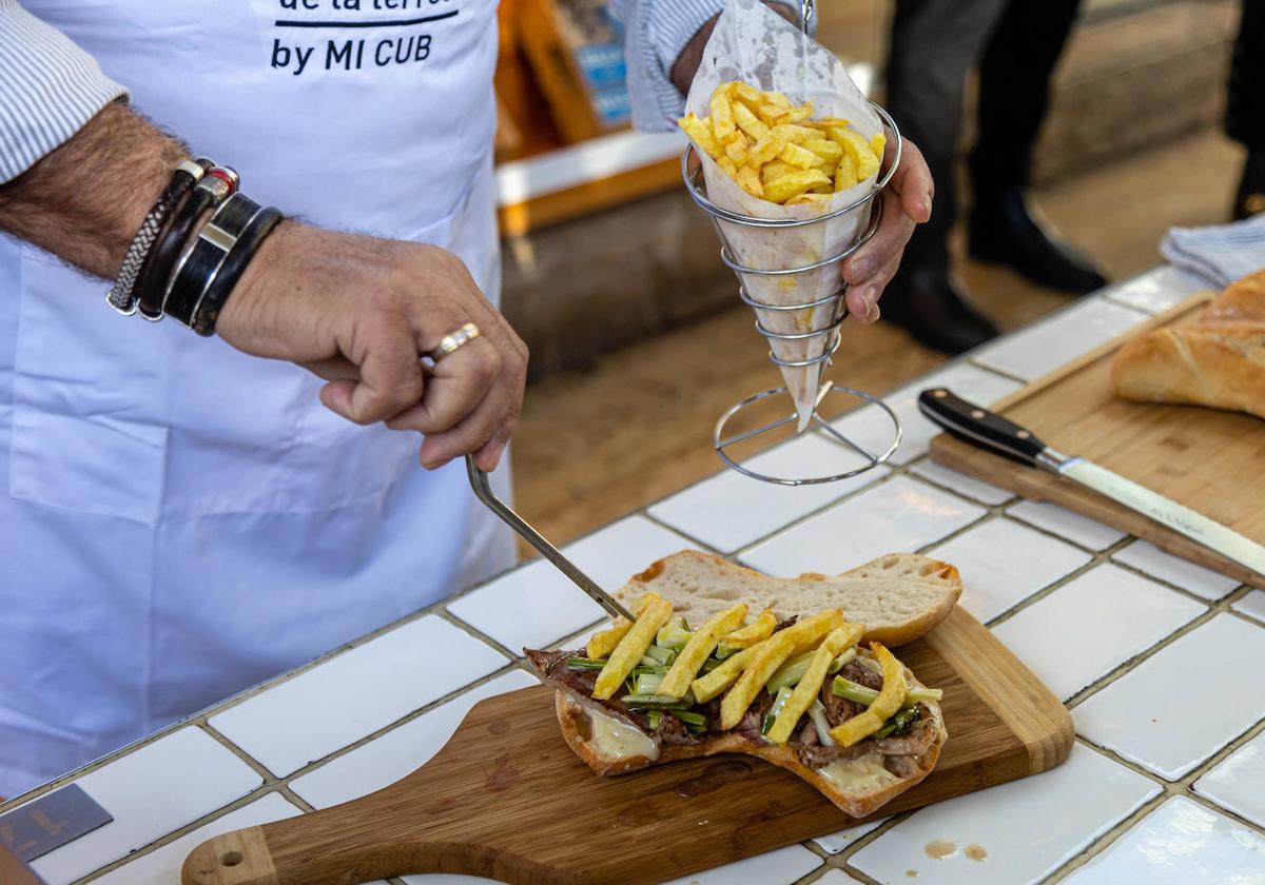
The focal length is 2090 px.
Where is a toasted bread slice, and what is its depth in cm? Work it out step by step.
Location: (835, 785)
Edges: (562, 732), (926, 773)
Size in the image = sqrt((926 - 562)**2 + (773 - 732)**2) = 366 px
Real size ~ 19.9 cm
Depth = focal length * real size / size in the image = 2090 * 19.9 / 366 = 113.6 cm
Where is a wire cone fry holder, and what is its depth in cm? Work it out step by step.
Location: (798, 320)
Edges: (810, 483), (871, 103)
Size in the image = sqrt((871 - 810)**2 + (483 - 103)**2) = 385 px
Real size ~ 22.0 cm
Depth = focal length * real size / size in the image = 2090 * 22.0 / 385 = 119.4 cm
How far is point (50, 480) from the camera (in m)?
1.448
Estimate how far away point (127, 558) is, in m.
1.488
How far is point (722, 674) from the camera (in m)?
1.155
